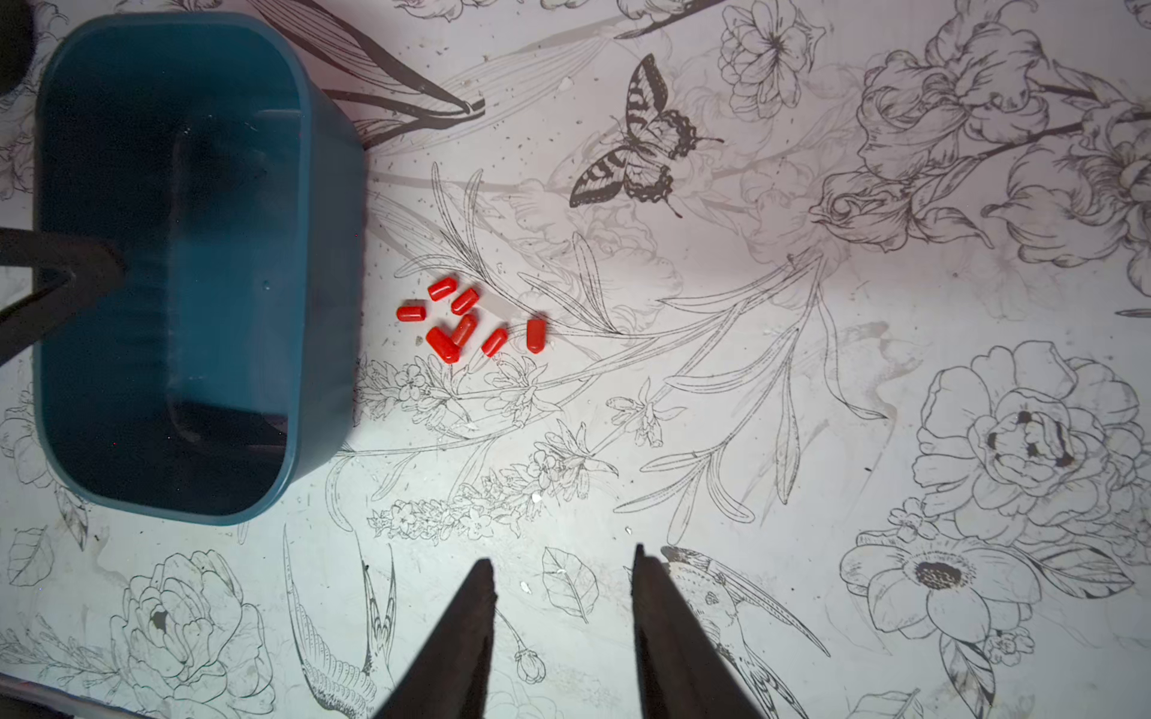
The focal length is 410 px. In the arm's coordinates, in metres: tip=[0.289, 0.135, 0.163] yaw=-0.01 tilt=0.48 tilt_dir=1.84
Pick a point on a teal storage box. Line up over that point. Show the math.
Teal storage box: pixel (201, 158)
Going straight down, the gripper lands at: (603, 438)
Gap right in the image ≈ -0.274 m
Gap up in the image ≈ 0.172 m
Image right, in the arm's axes = (cos(yaw), sin(yaw)) = (cos(-0.01), sin(-0.01)) = (1.000, -0.010)
Image up, in the arm's axes = (-sin(yaw), cos(yaw)) = (0.010, 1.000)
Move = gap right × image right + gap up × image up = -0.274 × (1.000, -0.010) + 0.172 × (0.010, 1.000) = (-0.272, 0.175) m
Target = tip + move = (0.289, 0.135) + (-0.272, 0.175) = (0.017, 0.310) m
Distance to move = √((-0.272)² + 0.175²) = 0.323 m
Lined up before moving (within 0.02 m)? 0.323 ≥ 0.02, so no
